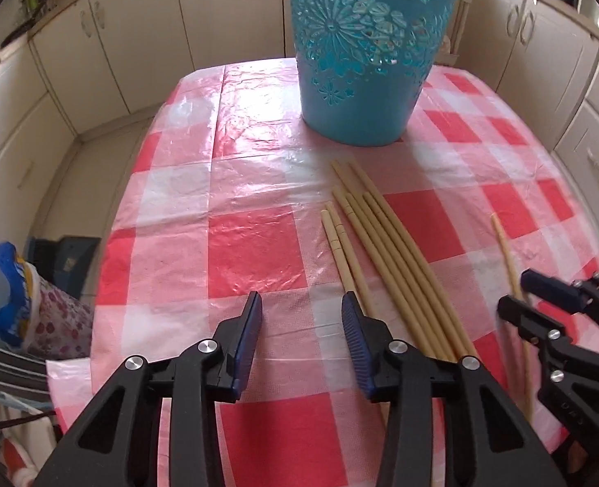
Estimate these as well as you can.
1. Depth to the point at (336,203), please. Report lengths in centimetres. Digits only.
16.5
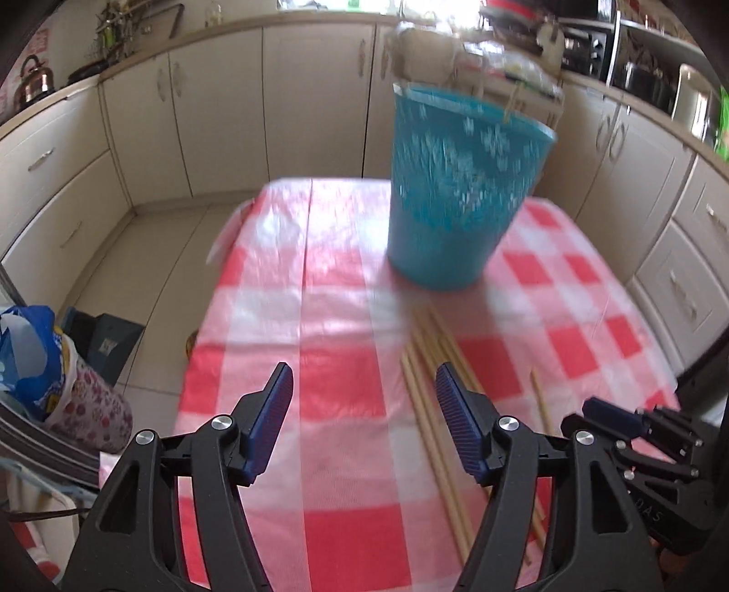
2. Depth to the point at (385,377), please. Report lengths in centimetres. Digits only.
18.6
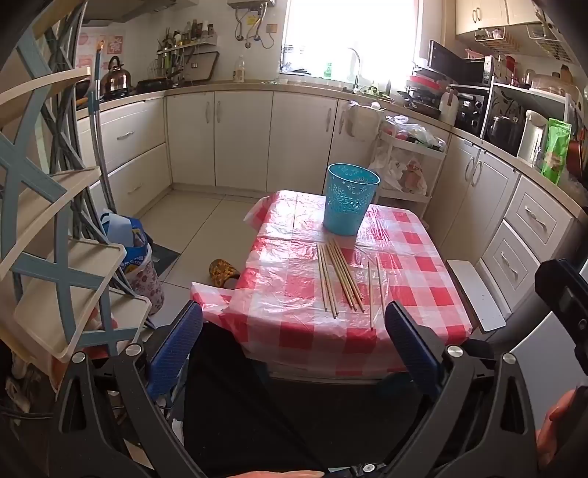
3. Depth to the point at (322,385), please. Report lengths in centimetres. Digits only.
63.8
